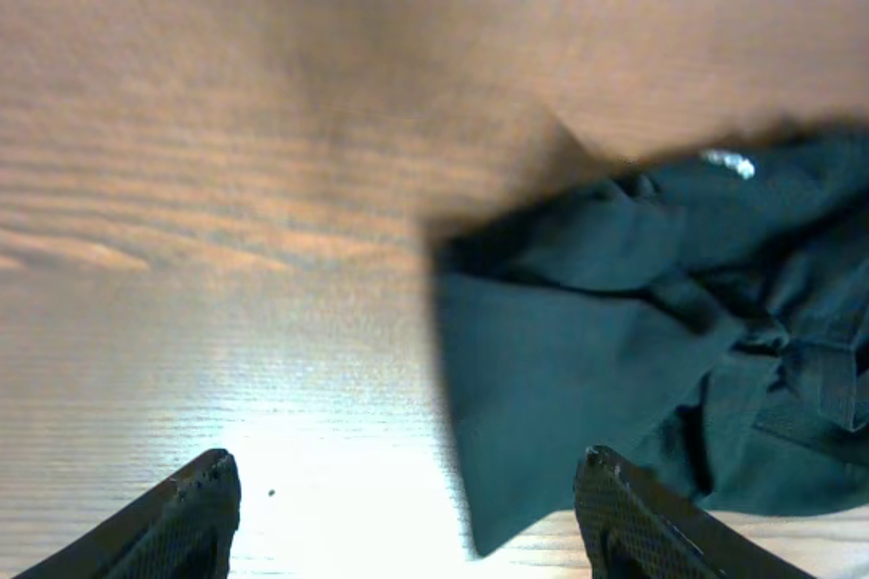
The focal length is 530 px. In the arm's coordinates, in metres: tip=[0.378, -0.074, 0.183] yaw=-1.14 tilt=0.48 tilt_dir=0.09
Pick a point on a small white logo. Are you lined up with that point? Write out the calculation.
Small white logo: pixel (729, 160)
Going straight down, the gripper lands at: (346, 350)
Gap right in the picture ≈ 0.227 m
Gap up in the picture ≈ 0.113 m
Picture right, in the arm's axes = (cos(yaw), sin(yaw)) = (cos(-1.14), sin(-1.14)) = (0.418, -0.909)
Picture up, in the arm's axes = (-sin(yaw), cos(yaw)) = (0.909, 0.418)
Move = gap right × picture right + gap up × picture up = 0.227 × (0.418, -0.909) + 0.113 × (0.909, 0.418) = (0.198, -0.159) m
New position = tip + move = (0.378, -0.074) + (0.198, -0.159) = (0.576, -0.233) m
Distance to move = √(0.198² + (-0.159)²) = 0.254 m
Lined up (within 0.02 m)? 0.254 ≥ 0.02, so no
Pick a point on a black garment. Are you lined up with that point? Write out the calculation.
Black garment: pixel (671, 328)
Going straight down, the gripper lands at: (346, 350)
Gap right in the picture ≈ 0.186 m
Gap up in the picture ≈ 0.012 m
Picture right, in the arm's axes = (cos(yaw), sin(yaw)) = (cos(-1.14), sin(-1.14)) = (0.418, -0.909)
Picture up, in the arm's axes = (-sin(yaw), cos(yaw)) = (0.909, 0.418)
Move = gap right × picture right + gap up × picture up = 0.186 × (0.418, -0.909) + 0.012 × (0.909, 0.418) = (0.089, -0.164) m
New position = tip + move = (0.378, -0.074) + (0.089, -0.164) = (0.467, -0.238) m
Distance to move = √(0.089² + (-0.164)²) = 0.187 m
Lined up (within 0.02 m)? 0.187 ≥ 0.02, so no
